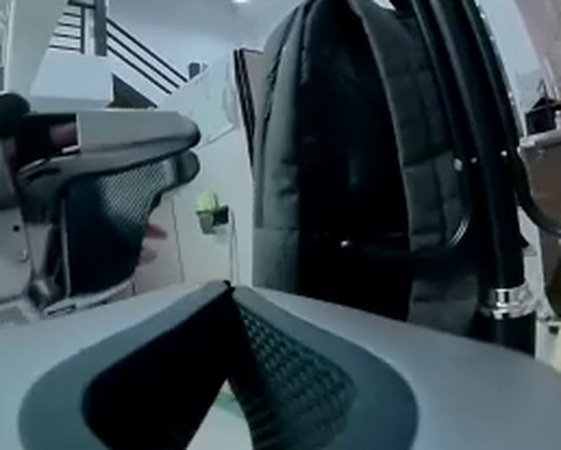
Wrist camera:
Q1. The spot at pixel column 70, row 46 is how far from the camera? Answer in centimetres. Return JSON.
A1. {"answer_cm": 309.5}

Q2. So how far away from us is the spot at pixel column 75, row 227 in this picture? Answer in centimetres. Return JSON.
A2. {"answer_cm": 17.7}

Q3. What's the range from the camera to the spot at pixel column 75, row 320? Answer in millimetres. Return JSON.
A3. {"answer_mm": 76}

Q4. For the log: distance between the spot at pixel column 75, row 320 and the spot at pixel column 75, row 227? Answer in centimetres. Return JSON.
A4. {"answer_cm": 12.5}

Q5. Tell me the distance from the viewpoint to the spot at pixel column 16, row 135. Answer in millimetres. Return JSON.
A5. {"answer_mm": 138}

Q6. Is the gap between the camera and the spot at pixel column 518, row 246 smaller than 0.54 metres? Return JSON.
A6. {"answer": true}

